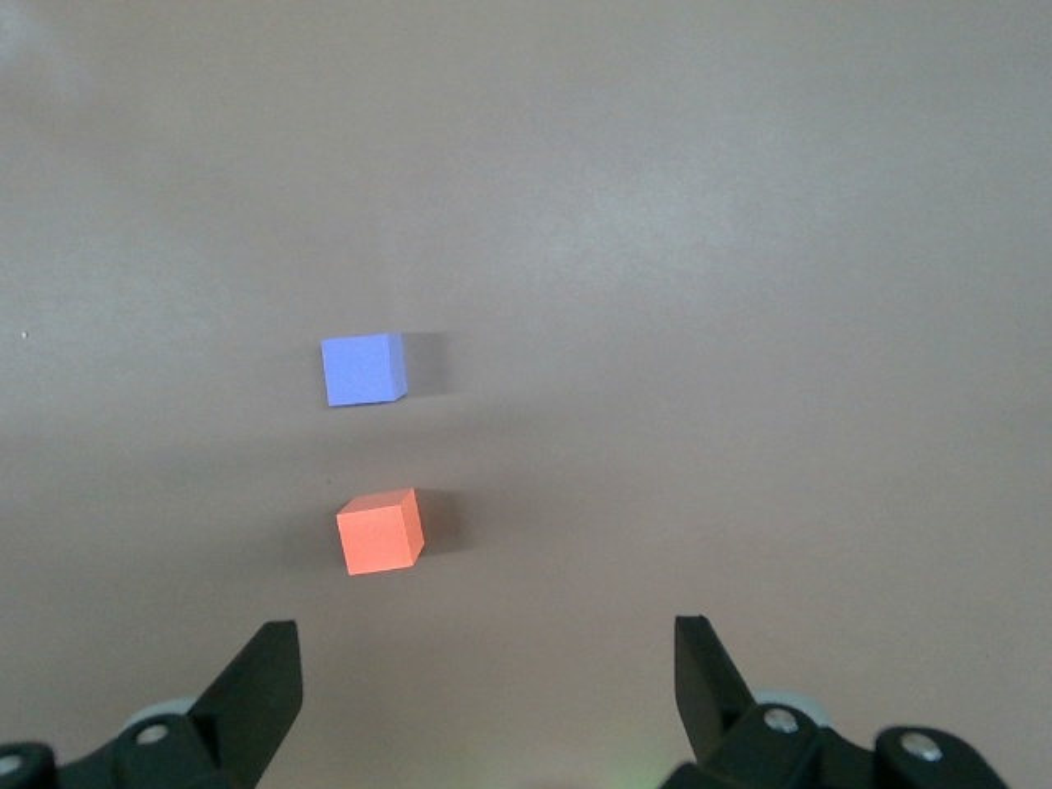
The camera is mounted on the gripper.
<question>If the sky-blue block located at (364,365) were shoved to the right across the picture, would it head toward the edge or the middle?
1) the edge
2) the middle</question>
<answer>2</answer>
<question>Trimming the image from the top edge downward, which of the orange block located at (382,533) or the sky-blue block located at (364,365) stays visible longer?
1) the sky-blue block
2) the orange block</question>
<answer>2</answer>
